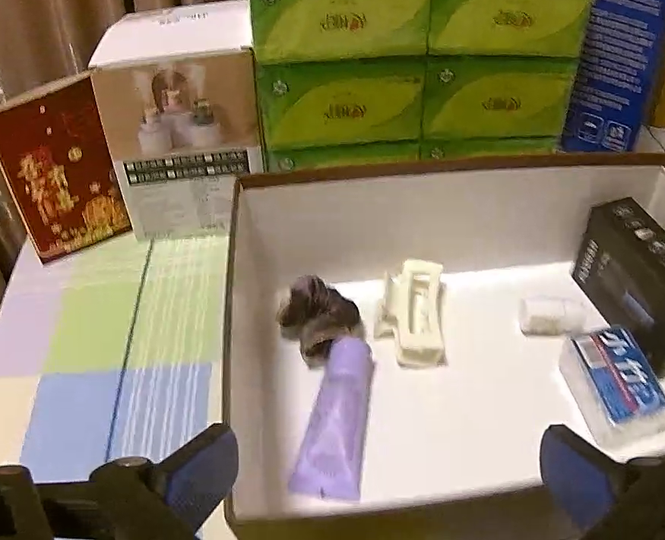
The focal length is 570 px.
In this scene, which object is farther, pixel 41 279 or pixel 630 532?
pixel 41 279

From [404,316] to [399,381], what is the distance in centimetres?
4.8

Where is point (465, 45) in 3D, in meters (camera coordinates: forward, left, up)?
(0.396, -0.096, 0.171)

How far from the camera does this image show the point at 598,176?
15.48 inches

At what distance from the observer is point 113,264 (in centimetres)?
48.3

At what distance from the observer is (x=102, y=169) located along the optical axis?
0.453m

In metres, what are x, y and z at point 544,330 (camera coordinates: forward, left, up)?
(0.402, -0.158, -0.044)

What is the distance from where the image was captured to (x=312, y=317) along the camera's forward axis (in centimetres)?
40.0

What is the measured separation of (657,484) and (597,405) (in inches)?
11.40

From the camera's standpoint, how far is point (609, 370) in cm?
34.6

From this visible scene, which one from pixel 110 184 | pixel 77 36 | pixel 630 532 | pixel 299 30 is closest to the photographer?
pixel 630 532

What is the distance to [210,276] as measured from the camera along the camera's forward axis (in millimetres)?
467

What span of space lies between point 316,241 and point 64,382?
22.1cm

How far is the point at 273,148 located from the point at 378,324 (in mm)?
164

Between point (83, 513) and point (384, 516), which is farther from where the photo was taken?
point (384, 516)

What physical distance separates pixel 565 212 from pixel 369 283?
6.46 inches

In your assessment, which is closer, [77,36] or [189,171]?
[189,171]

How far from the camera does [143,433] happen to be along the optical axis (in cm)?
36.5

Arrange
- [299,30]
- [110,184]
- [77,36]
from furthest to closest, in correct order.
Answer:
[77,36] → [110,184] → [299,30]

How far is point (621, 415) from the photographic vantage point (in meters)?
0.322

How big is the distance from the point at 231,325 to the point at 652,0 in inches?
15.70

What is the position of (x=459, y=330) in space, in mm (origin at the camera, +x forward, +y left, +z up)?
(418, -95, -45)

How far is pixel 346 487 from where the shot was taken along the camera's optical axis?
329mm
